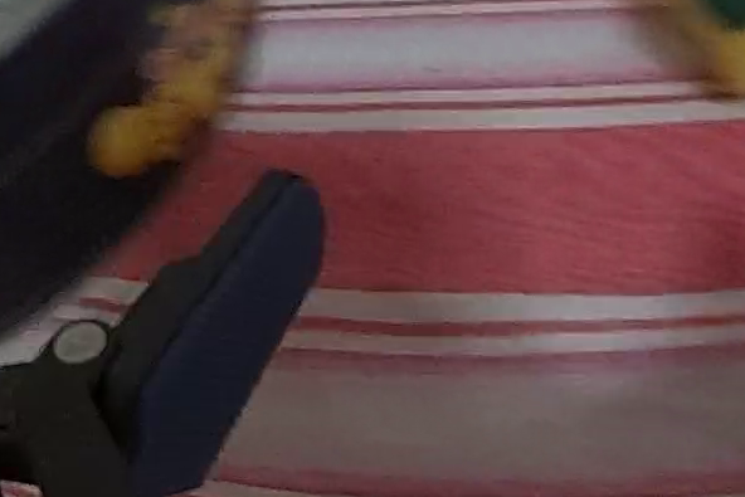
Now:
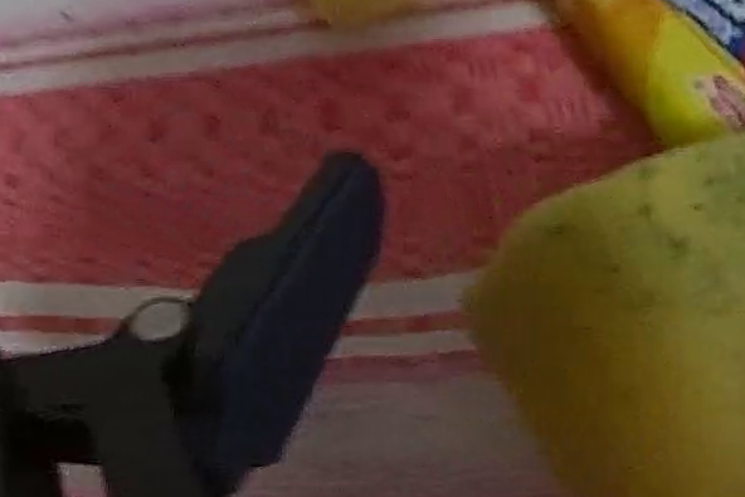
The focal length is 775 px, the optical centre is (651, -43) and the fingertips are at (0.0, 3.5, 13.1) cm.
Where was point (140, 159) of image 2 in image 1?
[549, 192]
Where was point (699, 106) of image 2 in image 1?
out of view
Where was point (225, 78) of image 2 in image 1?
[627, 132]
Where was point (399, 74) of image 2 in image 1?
out of view
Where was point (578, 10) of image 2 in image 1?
out of view
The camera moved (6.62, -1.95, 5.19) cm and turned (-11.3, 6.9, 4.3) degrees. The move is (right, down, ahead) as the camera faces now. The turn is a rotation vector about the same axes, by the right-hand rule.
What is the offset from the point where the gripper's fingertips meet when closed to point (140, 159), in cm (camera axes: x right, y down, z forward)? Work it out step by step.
Match in image 1: (549, 192)
Lens distortion: too large to triangulate
Depth by eye ≈ 13.6 cm
Right of the camera ≈ -11.0 cm
Down from the camera ≈ 4.3 cm
From the fingertips = (right, down, depth) - fingertips = (-11.0, 4.3, 13.6) - (0.0, 3.5, 13.1) = (-11.0, 0.8, 0.5) cm
Between the fingers? no
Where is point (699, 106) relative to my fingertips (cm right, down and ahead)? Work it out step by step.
Match in image 1: out of view, so can't triangulate
Depth by eye ≈ 13.8 cm
Right of the camera = (x - centre x) · depth / focal length = (699 - 651) · 13.8 / 775 = 0.9 cm
Down from the camera = (y - centre y) · depth / focal length = (106 - (-43)) · 13.8 / 775 = 2.7 cm
From the fingertips = (right, down, depth) - fingertips = (0.9, 2.7, 13.8) - (0.0, 3.5, 13.1) = (0.9, -0.8, 0.7) cm
Between the fingers? maybe
